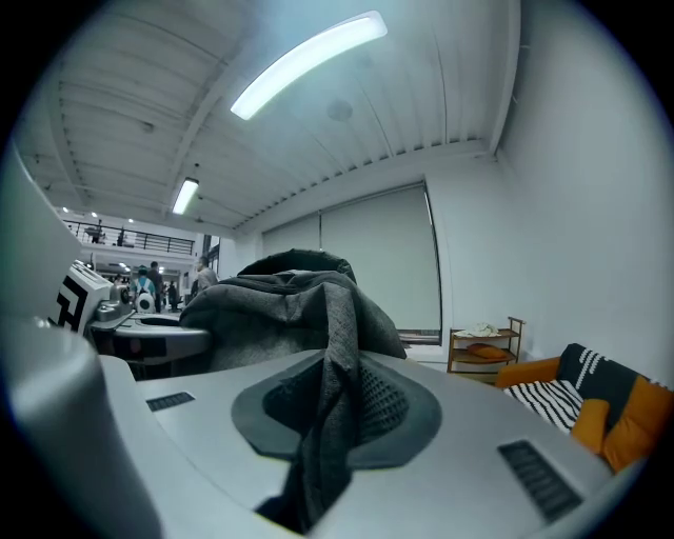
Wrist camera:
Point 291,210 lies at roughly 3.62 meters from the camera.
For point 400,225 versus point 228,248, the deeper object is point 228,248.
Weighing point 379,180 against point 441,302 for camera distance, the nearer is point 441,302.
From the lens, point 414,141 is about 2.06 meters away.
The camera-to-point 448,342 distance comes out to 1.99 meters.
